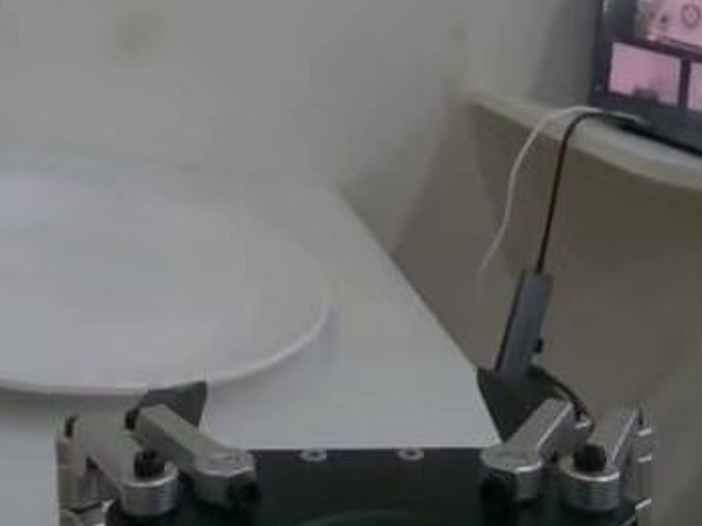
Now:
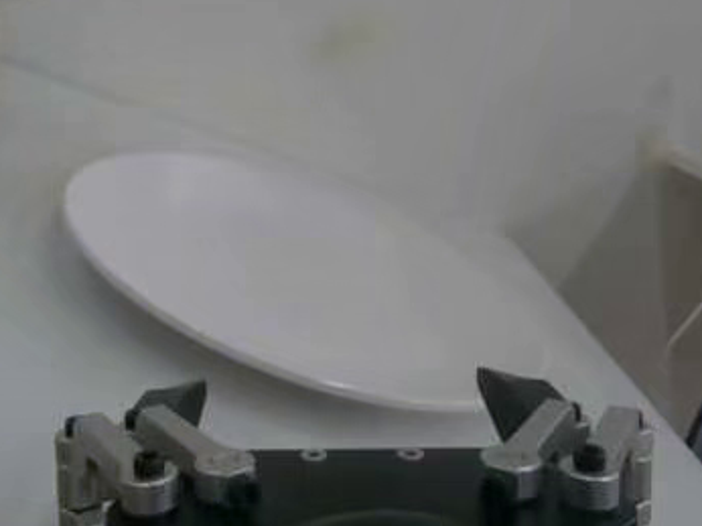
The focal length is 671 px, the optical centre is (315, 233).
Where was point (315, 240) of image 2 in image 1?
[119, 239]
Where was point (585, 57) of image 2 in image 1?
[378, 13]
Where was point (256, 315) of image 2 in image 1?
[35, 329]
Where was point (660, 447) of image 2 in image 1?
[445, 373]
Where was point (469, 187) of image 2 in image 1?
[294, 155]
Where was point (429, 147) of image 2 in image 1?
[247, 122]
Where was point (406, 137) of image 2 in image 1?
[223, 116]
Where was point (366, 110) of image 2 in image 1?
[177, 97]
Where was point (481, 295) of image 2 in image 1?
[279, 263]
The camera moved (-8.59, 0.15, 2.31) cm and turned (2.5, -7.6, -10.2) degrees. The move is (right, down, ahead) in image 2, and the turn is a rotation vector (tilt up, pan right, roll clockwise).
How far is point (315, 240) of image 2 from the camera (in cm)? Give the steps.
Same point in image 1: (119, 239)
Lens distortion: small
Without the rotation = (119, 239) rotated by (-2.5, 7.6, 10.2) degrees = (211, 242)
Disparity in x = 211 - 315 = -104 px
Pixels from centre = 211 - 315 = -104 px
Depth = (focal length * move right - pixels from centre * move ahead) / disparity = (671 * (-8.59) - (-104) * 2.31) / (-104) = (-5763.89 - (-240.24)) / (-104) = -5523.65 / (-104) = 53.1 cm
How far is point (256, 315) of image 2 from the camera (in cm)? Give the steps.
Same point in image 1: (35, 329)
Lens distortion: small
Without the rotation = (35, 329) rotated by (-2.5, 7.6, 10.2) degrees = (119, 312)
Disparity in x = 119 - 256 = -137 px
Pixels from centre = 119 - 315 = -196 px
Depth = (focal length * move right - pixels from centre * move ahead) / disparity = (671 * (-8.59) - (-196) * 2.31) / (-137) = (-5763.89 - (-452.76)) / (-137) = -5311.13 / (-137) = 38.8 cm
